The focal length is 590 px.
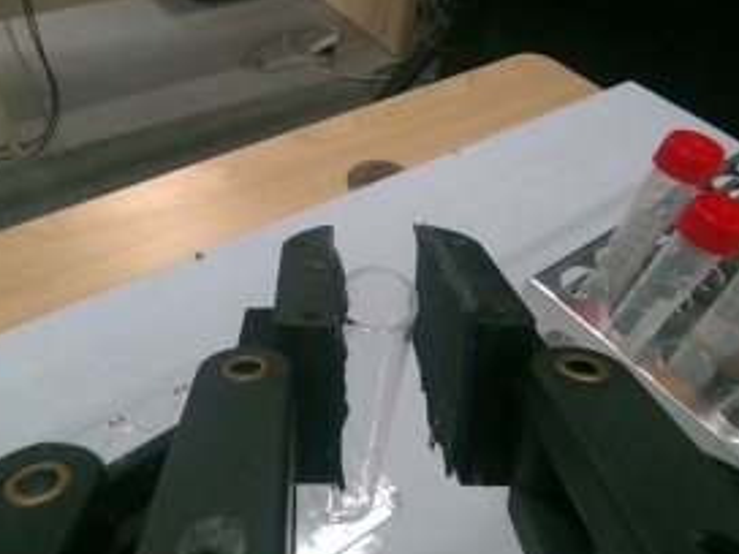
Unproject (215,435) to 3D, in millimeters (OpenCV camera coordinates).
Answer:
(-16, 16, 60)

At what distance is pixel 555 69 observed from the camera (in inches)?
22.37

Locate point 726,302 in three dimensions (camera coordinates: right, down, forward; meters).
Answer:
(0.129, 0.009, 0.226)

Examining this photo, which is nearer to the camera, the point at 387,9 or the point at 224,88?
the point at 224,88

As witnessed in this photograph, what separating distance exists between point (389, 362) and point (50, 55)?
2082mm

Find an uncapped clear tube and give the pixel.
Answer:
(379, 351)

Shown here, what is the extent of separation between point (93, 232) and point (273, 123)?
1319 mm

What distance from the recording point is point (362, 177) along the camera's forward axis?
1.431 ft

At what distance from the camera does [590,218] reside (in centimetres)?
39.7

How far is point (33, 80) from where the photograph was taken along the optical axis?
64.98 inches

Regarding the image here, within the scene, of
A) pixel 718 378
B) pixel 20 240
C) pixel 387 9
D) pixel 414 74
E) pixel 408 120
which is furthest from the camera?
pixel 387 9

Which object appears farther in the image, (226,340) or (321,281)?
(226,340)

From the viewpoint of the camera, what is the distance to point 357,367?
98 millimetres

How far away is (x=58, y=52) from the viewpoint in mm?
1790

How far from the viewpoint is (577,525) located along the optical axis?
0.072 meters

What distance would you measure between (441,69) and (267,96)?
511 mm

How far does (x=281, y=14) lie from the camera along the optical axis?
82.04 inches

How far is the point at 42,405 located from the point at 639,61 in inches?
44.15
